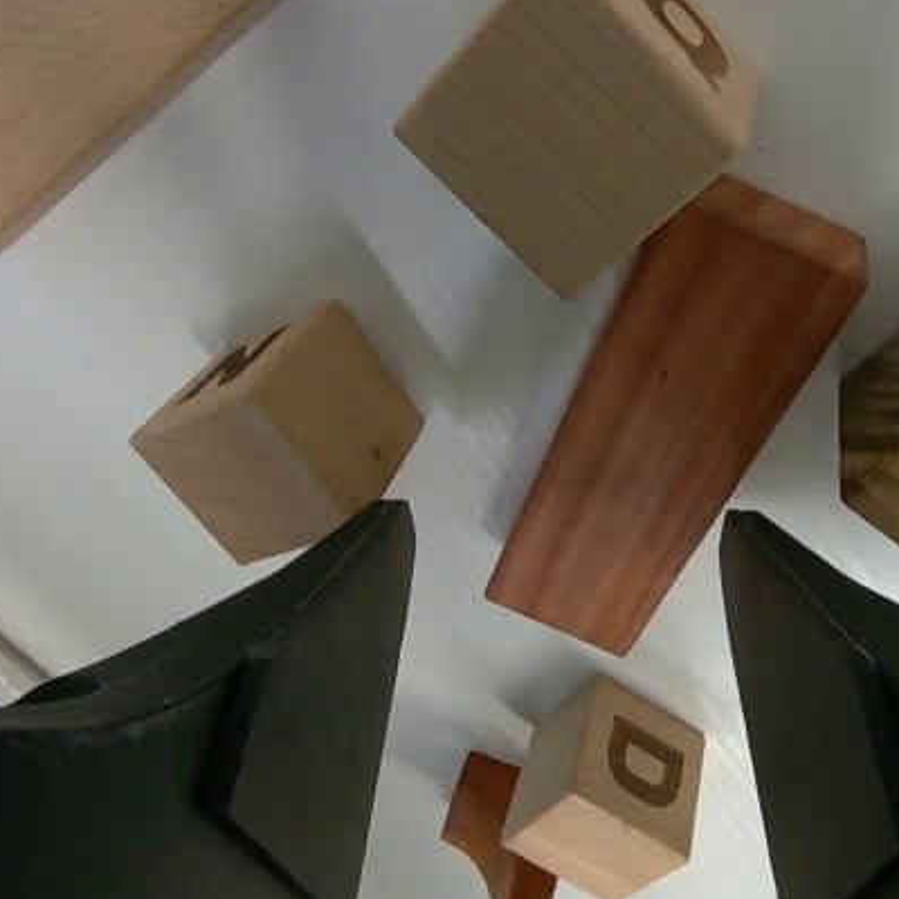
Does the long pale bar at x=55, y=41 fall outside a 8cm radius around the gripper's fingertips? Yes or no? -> Yes.
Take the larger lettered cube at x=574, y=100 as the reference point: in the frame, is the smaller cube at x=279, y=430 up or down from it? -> Down.
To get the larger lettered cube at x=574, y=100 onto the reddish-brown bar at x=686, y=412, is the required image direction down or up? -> Down.
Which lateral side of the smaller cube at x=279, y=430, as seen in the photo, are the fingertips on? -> Right.
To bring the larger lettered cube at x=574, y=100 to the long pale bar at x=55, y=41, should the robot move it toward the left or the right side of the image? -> Left.
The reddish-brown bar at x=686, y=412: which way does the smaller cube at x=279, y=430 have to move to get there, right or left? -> Right.
